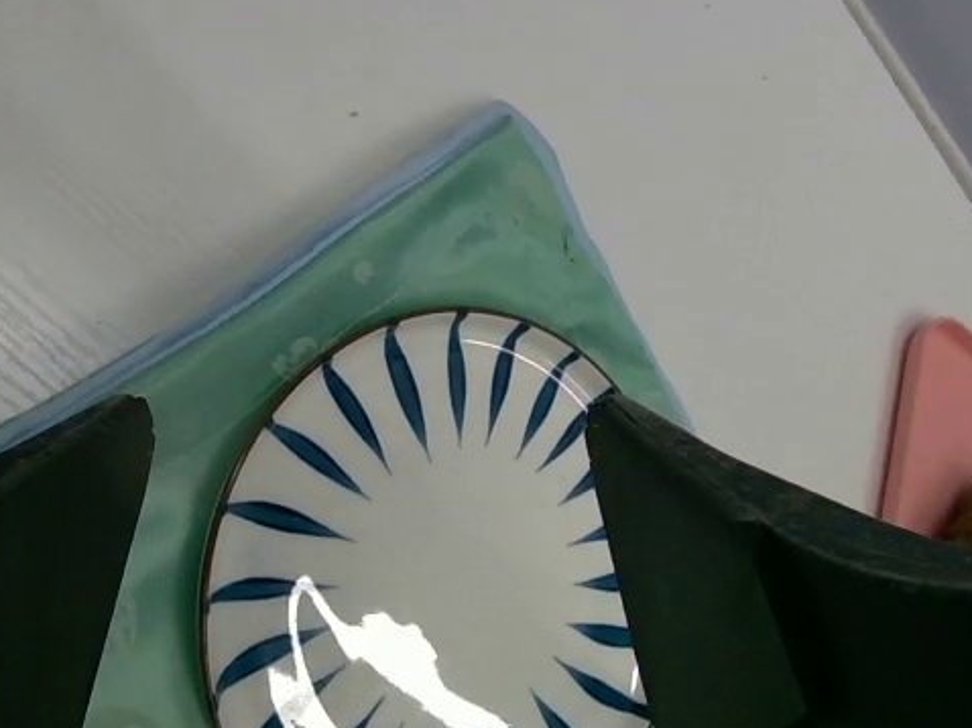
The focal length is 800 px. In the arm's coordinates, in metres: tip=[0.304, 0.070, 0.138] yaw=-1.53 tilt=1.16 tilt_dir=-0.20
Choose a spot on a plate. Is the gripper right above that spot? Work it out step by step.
Plate: pixel (419, 637)
Spot straight below the gripper: (209, 442)
Gap right in the picture ≈ 0.080 m
Gap up in the picture ≈ -0.065 m
Picture right, in the arm's axes = (cos(yaw), sin(yaw)) = (cos(-1.53), sin(-1.53)) = (0.041, -0.999)
Picture up, in the arm's axes = (-sin(yaw), cos(yaw)) = (0.999, 0.041)
Move = gap right * picture right + gap up * picture up = 0.080 * (0.041, -0.999) + (-0.065) * (0.999, 0.041) = (-0.062, -0.083) m
Goal = tip + move = (0.304, 0.070) + (-0.062, -0.083) = (0.242, -0.013) m
Length of the move = sqrt((-0.062)^2 + (-0.083)^2) = 0.104 m
Lined up (within 0.02 m)? 0.104 >= 0.02, so no
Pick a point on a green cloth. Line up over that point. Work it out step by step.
Green cloth: pixel (482, 232)
Spot straight below the gripper: (209, 442)
Gap right in the picture ≈ 0.101 m
Gap up in the picture ≈ 0.082 m
Picture right, in the arm's axes = (cos(yaw), sin(yaw)) = (cos(-1.53), sin(-1.53)) = (0.041, -0.999)
Picture up, in the arm's axes = (-sin(yaw), cos(yaw)) = (0.999, 0.041)
Move = gap right * picture right + gap up * picture up = 0.101 * (0.041, -0.999) + 0.082 * (0.999, 0.041) = (0.086, -0.098) m
Goal = tip + move = (0.304, 0.070) + (0.086, -0.098) = (0.390, -0.028) m
Length of the move = sqrt(0.086^2 + (-0.098)^2) = 0.130 m
Lined up before the move (within 0.02 m)? 0.130 >= 0.02, so no
